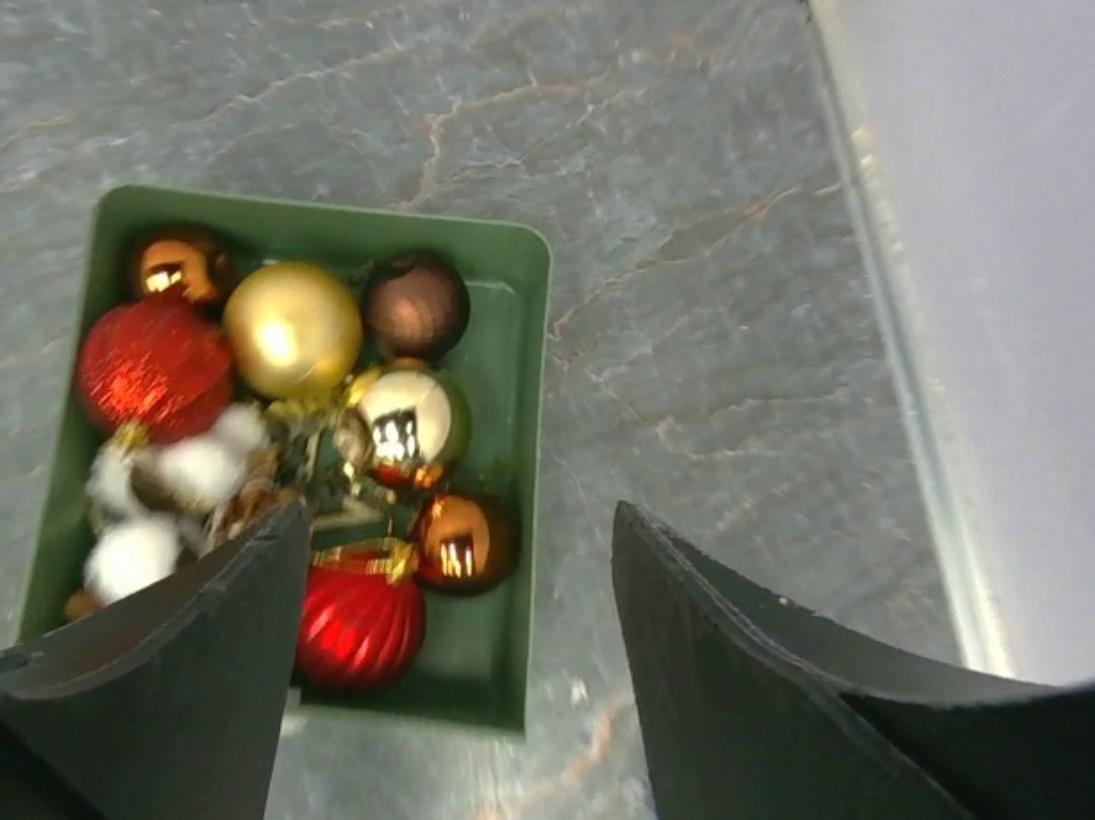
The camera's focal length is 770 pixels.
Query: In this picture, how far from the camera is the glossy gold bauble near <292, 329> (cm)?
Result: 30.7 cm from the camera.
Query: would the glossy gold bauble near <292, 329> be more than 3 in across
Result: no
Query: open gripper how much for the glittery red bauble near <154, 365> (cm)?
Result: I'd put it at 5.4 cm.
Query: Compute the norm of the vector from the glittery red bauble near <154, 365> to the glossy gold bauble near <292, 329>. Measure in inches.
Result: Just about 2.1 in.
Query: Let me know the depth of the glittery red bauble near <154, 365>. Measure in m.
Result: It's 0.282 m away.
